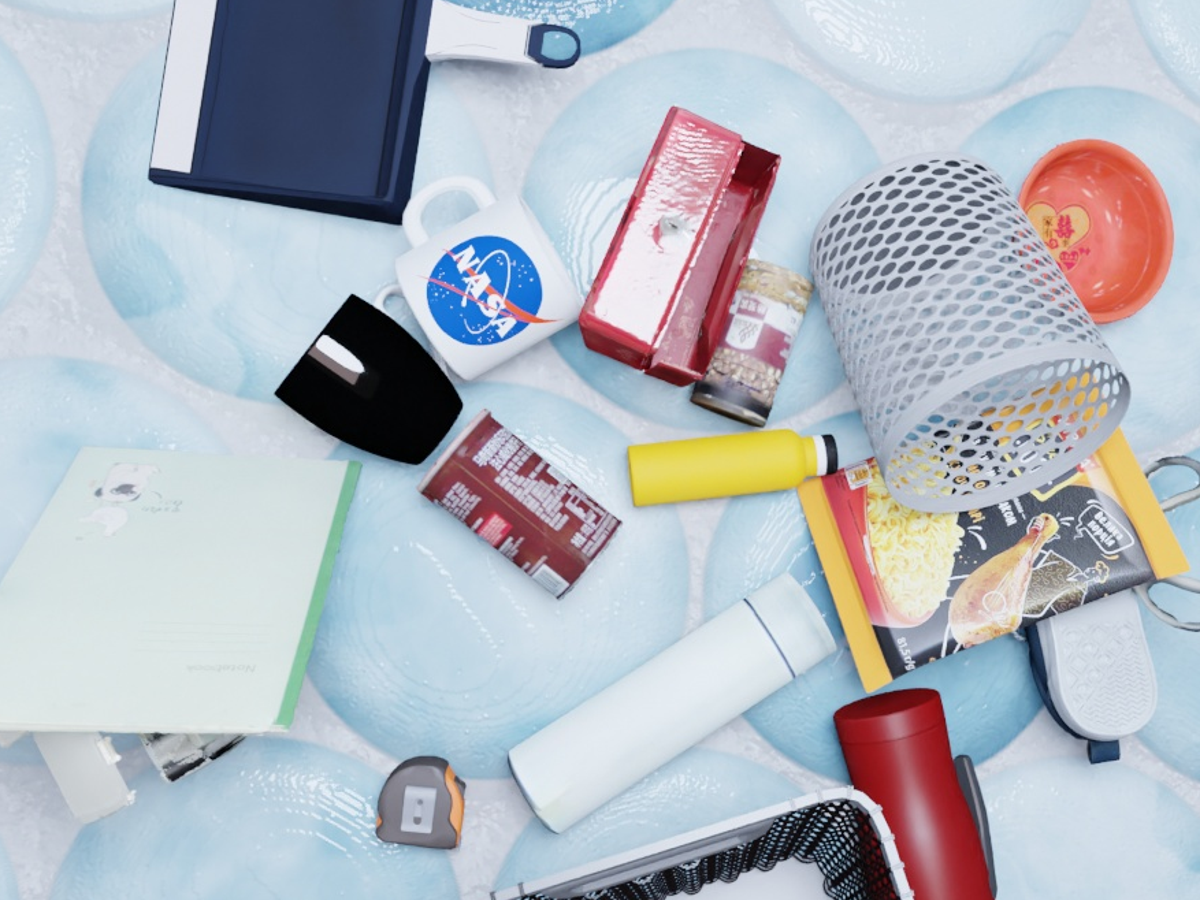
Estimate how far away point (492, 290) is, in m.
0.77
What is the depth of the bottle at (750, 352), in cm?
86.6
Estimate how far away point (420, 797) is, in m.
0.83
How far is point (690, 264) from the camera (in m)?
0.78
